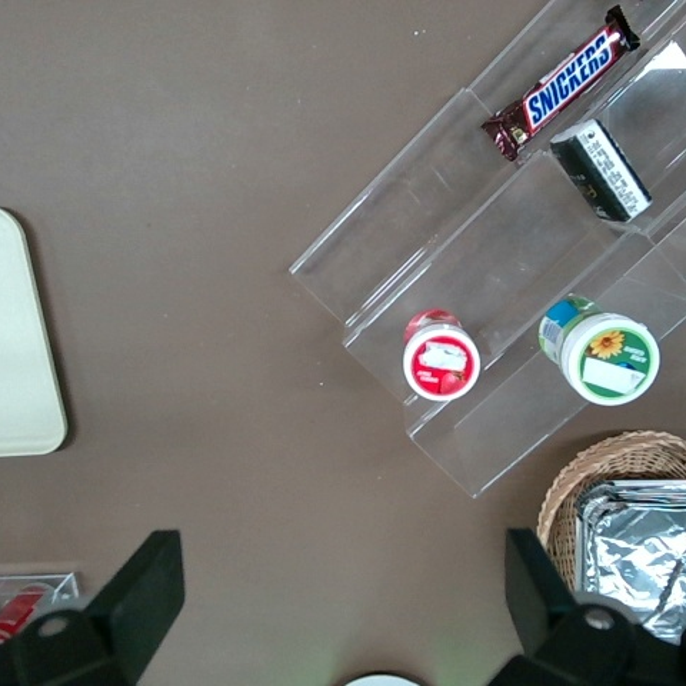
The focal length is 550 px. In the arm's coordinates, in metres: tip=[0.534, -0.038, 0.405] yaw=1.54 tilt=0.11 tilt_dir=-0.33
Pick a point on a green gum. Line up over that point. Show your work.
Green gum: pixel (600, 352)
Spot straight below the gripper: (386, 301)
Error right in the picture ≈ 0.134 m
Error up in the picture ≈ 0.005 m, ignoring height (the point only appears below the landing spot because of the viewpoint)
Picture right, in the arm's axes = (cos(yaw), sin(yaw)) = (cos(1.54), sin(1.54)) = (0.031, 1.000)
Picture up, in the arm's axes = (-sin(yaw), cos(yaw)) = (-1.000, 0.031)
Move = error right * picture right + error up * picture up = 0.134 * (0.031, 1.000) + 0.005 * (-1.000, 0.031) = (-0.001, 0.134) m
New position = tip + move = (0.534, -0.038) + (-0.001, 0.134) = (0.533, 0.096) m
Distance to move = sqrt((-0.001)^2 + 0.134^2) = 0.134 m
Lined up before moving (within 0.02 m)? 0.134 >= 0.02, so no
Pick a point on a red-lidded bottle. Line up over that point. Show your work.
Red-lidded bottle: pixel (439, 356)
Spot straight below the gripper: (386, 301)
Error right in the picture ≈ 0.042 m
Error up in the picture ≈ -0.013 m
Picture right, in the arm's axes = (cos(yaw), sin(yaw)) = (cos(1.54), sin(1.54)) = (0.031, 1.000)
Picture up, in the arm's axes = (-sin(yaw), cos(yaw)) = (-1.000, 0.031)
Move = error right * picture right + error up * picture up = 0.042 * (0.031, 1.000) + (-0.013) * (-1.000, 0.031) = (0.014, 0.042) m
New position = tip + move = (0.534, -0.038) + (0.014, 0.042) = (0.548, 0.004) m
Distance to move = sqrt(0.014^2 + 0.042^2) = 0.044 m
Lined up before moving (within 0.02 m)? 0.044 >= 0.02, so no
